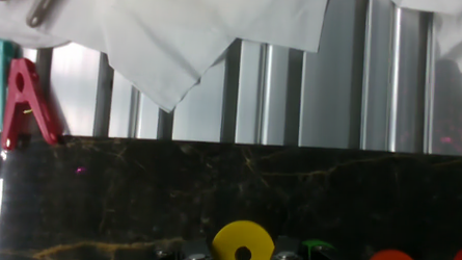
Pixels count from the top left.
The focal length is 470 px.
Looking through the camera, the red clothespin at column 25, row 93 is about 28.3 centimetres away.
